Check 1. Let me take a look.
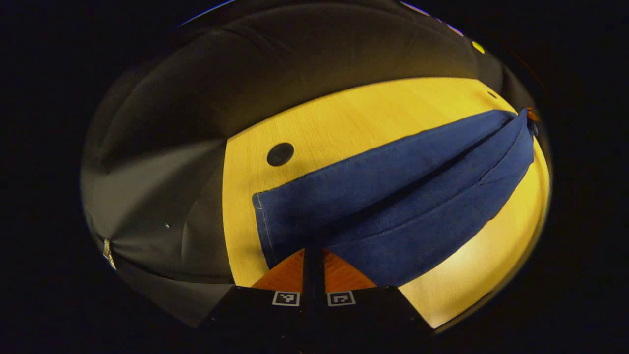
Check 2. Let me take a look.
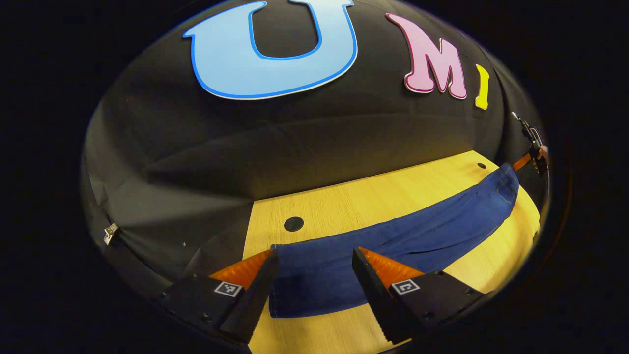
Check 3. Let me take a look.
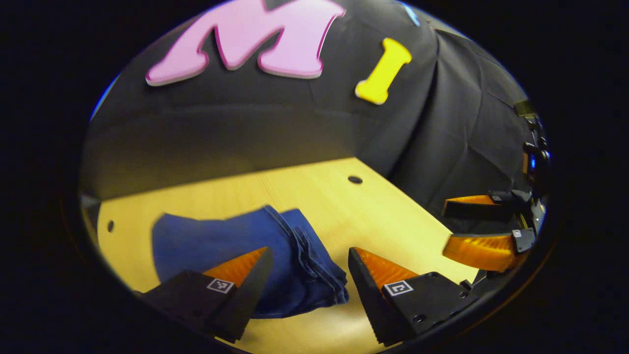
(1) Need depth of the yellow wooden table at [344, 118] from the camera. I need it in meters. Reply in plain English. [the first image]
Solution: From the lens, the yellow wooden table at [344, 118] is about 0.275 m away.
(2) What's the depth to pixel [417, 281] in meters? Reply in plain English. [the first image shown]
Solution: The distance from the camera to pixel [417, 281] comes out to 0.127 m.
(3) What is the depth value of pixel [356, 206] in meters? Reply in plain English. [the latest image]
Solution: Pixel [356, 206] sits 0.419 m from the camera.
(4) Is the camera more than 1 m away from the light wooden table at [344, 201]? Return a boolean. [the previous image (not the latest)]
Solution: false
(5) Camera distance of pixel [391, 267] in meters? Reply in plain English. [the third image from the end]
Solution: The camera is separated from pixel [391, 267] by 0.145 m.
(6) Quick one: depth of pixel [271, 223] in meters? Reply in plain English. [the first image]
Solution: Pixel [271, 223] has a depth from the camera of 0.224 m.
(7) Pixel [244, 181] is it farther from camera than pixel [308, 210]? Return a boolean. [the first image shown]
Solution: true
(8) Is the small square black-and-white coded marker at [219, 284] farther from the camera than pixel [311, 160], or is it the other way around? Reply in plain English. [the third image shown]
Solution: Depth comparison of the small square black-and-white coded marker at [219, 284] and pixel [311, 160]: the farther is pixel [311, 160].
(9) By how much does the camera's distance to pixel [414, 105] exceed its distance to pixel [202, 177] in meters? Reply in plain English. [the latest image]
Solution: The front-to-back separation from pixel [202, 177] back to pixel [414, 105] is 0.221 m.
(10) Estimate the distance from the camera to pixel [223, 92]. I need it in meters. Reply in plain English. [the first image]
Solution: From the lens, pixel [223, 92] is about 0.182 m away.
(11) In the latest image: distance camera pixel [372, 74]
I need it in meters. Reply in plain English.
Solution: The z-distance from the camera to pixel [372, 74] is 0.335 m.
